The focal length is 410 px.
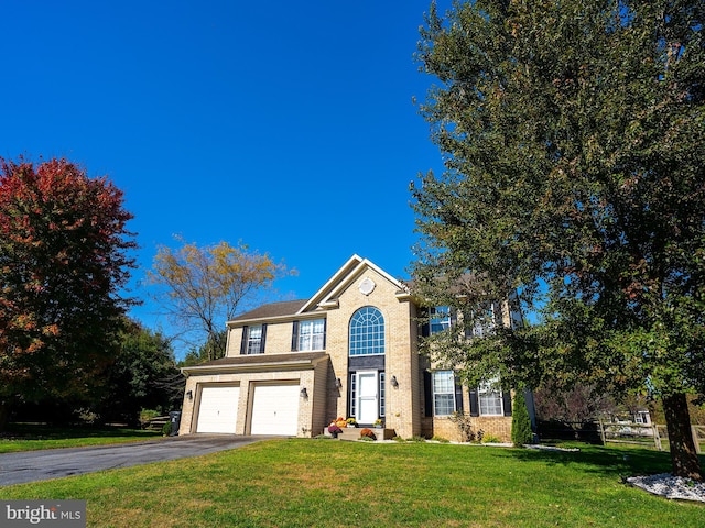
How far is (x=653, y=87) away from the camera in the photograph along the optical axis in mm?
8117

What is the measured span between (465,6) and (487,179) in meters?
5.76

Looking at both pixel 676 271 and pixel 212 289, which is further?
pixel 212 289

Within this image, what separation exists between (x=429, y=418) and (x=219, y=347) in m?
20.7

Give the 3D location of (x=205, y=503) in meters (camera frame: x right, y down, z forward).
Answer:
(-2.37, 3.86, 6.53)

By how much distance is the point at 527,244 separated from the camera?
896 centimetres

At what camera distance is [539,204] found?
28.2 ft

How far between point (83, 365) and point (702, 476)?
74.5ft

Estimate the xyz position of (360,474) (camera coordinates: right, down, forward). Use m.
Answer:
(0.19, 4.72, 9.09)

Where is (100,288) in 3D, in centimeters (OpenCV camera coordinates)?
(-1224, 120, 1972)

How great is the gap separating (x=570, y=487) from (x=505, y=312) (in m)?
5.41

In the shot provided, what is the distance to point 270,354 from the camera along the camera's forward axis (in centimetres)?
2294

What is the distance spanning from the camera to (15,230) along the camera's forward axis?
17453 mm

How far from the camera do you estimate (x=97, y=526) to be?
5402mm

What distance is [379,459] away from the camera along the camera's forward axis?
11281 millimetres

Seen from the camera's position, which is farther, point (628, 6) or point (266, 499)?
point (628, 6)

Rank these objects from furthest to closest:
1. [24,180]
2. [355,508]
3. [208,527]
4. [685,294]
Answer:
[24,180] → [685,294] → [355,508] → [208,527]

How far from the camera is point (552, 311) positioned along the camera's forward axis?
28.7 ft

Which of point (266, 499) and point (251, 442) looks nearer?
point (266, 499)

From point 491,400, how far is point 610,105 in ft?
44.1

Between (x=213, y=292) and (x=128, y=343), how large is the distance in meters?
7.17

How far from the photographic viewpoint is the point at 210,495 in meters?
6.98

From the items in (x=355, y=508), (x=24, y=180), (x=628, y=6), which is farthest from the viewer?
(x=24, y=180)
